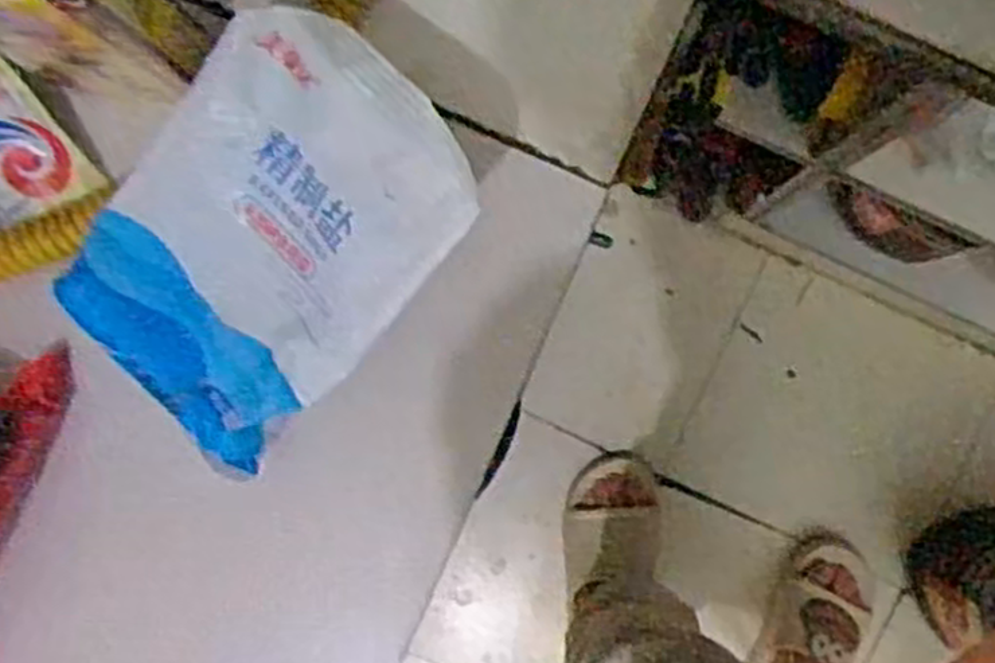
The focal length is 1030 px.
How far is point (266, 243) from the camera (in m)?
0.359
